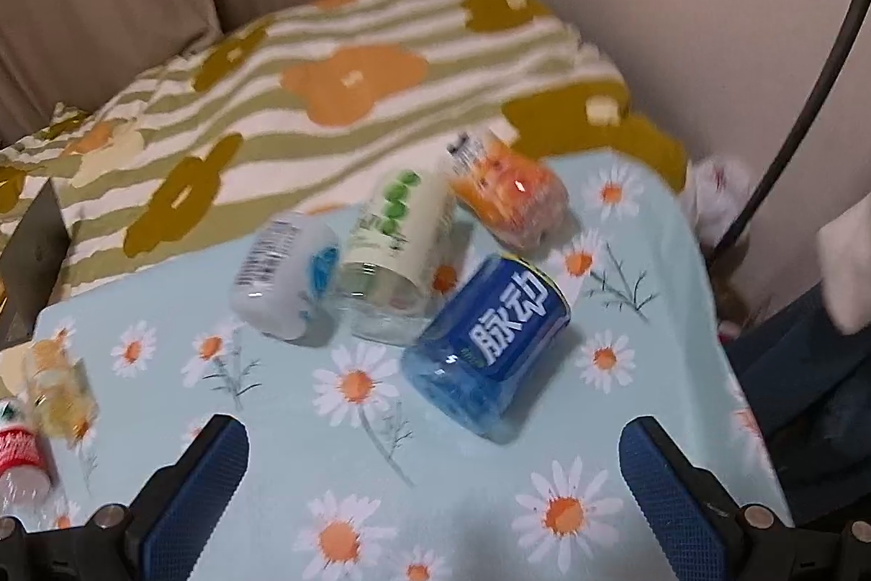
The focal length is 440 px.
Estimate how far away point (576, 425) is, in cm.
25.1
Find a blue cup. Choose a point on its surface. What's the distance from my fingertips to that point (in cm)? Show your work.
Where the fingertips would meet: pixel (433, 417), depth ≈ 12.9 cm
Blue cup: pixel (491, 342), depth ≈ 22.5 cm
Ahead = object depth - fingertip depth = 22.5 - 12.9 = 9.6 cm
Right of the fingertips ≈ 3.0 cm
Down from the fingertips ≈ -1.2 cm
Straight-line distance = √(ahead² + right² + down²) = √(9.6² + 3.0² + (-1.2)²) = 10.1 cm
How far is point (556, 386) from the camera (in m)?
0.27
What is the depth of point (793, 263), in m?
0.54
